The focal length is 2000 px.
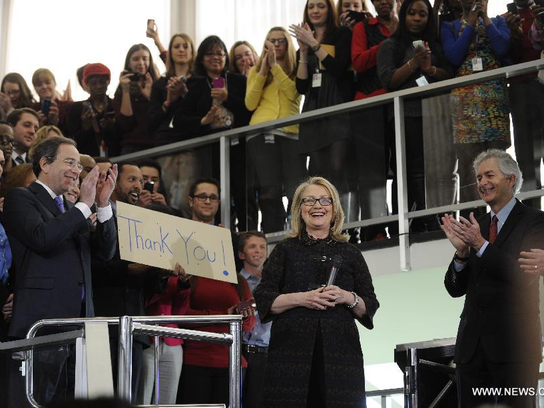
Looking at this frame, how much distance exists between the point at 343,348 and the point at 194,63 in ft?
23.5

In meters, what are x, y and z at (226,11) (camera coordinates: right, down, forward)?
(-0.53, -2.25, 23.36)

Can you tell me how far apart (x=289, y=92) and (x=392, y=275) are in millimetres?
1546

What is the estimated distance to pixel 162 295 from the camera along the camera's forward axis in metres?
11.2

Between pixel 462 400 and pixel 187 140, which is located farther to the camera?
pixel 187 140

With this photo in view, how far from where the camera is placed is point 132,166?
12.9 metres

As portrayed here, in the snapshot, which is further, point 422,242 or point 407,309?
point 407,309

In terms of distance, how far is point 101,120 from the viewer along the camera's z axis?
1641 centimetres

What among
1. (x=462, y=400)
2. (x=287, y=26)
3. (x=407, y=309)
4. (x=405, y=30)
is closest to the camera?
(x=462, y=400)

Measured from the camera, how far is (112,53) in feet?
81.0

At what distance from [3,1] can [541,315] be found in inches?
581

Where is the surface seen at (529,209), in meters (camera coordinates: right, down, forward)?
(1.23, 0.03, 9.57)

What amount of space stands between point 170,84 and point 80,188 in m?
5.08

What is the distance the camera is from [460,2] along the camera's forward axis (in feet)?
46.4

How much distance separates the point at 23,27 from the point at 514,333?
17.5 metres

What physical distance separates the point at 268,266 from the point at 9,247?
168cm

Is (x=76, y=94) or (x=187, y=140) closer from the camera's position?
(x=187, y=140)

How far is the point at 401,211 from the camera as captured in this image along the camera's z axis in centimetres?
1377

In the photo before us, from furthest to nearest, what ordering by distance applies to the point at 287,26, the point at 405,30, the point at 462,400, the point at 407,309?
1. the point at 287,26
2. the point at 407,309
3. the point at 405,30
4. the point at 462,400

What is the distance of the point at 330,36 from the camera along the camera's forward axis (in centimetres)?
1439

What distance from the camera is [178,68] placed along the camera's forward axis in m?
16.0

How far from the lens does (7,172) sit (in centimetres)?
1275

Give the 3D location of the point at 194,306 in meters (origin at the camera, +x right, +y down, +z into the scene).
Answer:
(-0.44, 0.58, 11.38)
